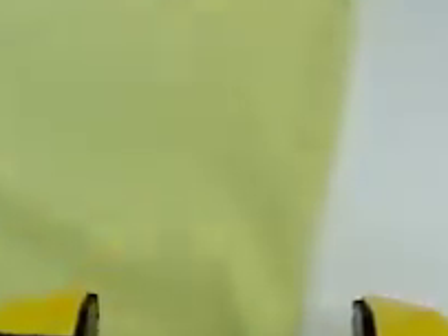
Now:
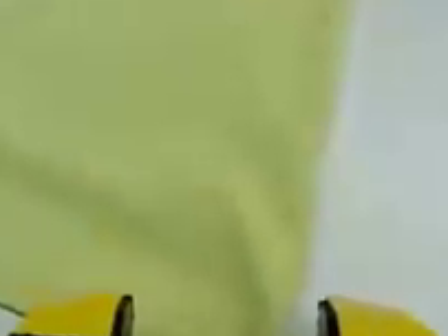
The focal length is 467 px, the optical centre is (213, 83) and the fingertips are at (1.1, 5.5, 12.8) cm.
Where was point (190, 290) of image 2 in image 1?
out of view
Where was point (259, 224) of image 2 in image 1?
[251, 282]
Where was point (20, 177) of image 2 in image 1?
[11, 224]
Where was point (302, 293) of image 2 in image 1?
out of view
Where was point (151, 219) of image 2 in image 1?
[141, 275]
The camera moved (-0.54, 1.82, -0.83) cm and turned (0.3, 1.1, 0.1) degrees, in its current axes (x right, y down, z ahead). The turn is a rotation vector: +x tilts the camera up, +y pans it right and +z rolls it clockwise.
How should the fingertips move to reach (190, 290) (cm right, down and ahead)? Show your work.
In image 1: out of view, so can't triangulate
Depth by eye: about 13.4 cm
Right of the camera: about -0.7 cm
Down from the camera: about 6.4 cm
From the fingertips = (right, down, depth) - fingertips = (-0.7, 6.4, 13.4) - (1.1, 5.5, 12.8) = (-1.8, 0.9, 0.6) cm
Would closing now pinch that exact spot? maybe
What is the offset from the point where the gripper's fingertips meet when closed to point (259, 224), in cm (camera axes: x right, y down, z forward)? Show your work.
In image 1: (251, 282)
Lens distortion: too large to triangulate
Depth by eye: about 14.3 cm
Right of the camera: about 1.5 cm
Down from the camera: about 4.5 cm
From the fingertips = (right, down, depth) - fingertips = (1.5, 4.5, 14.3) - (1.1, 5.5, 12.8) = (0.4, -1.0, 1.5) cm
Would closing now pinch that exact spot? no
